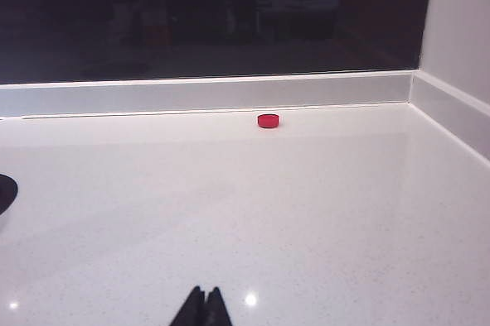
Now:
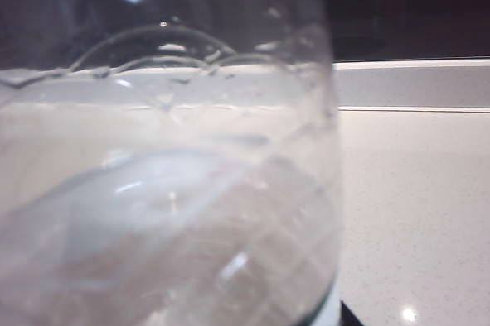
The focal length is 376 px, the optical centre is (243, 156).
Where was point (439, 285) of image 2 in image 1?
[76, 198]
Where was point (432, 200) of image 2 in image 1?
[107, 161]
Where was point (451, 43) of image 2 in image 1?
[155, 66]
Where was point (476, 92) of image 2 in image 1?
[173, 97]
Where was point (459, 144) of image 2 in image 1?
[150, 130]
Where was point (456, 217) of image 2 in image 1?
[114, 167]
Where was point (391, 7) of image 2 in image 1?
[111, 40]
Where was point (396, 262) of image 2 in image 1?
[61, 192]
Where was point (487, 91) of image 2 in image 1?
[180, 97]
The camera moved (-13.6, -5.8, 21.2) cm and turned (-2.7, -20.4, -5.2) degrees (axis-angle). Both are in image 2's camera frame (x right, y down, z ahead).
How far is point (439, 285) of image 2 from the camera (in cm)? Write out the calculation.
In image 1: (76, 198)
Lens distortion: small
Without the rotation = (76, 198) rotated by (2.7, 20.4, 5.2) degrees = (218, 169)
Shift in x = 218 - 439 = -221 px
Pixels from centre = 218 - 243 = -25 px
Depth = (focal length * move right - pixels from centre * move ahead) / shift = (376 * (-13.6) - (-25) * 21.2) / (-221) = (-5113.6 - (-530)) / (-221) = -4583.6 / (-221) = 20.7 cm
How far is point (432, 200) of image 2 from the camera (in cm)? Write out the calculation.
In image 1: (107, 161)
Lens distortion: small
Without the rotation = (107, 161) rotated by (2.7, 20.4, 5.2) degrees = (247, 138)
Shift in x = 247 - 432 = -185 px
Pixels from centre = 247 - 243 = 4 px
Depth = (focal length * move right - pixels from centre * move ahead) / shift = (376 * (-13.6) - 4 * 21.2) / (-185) = (-5113.6 - 84.8) / (-185) = -5198.4 / (-185) = 28.1 cm
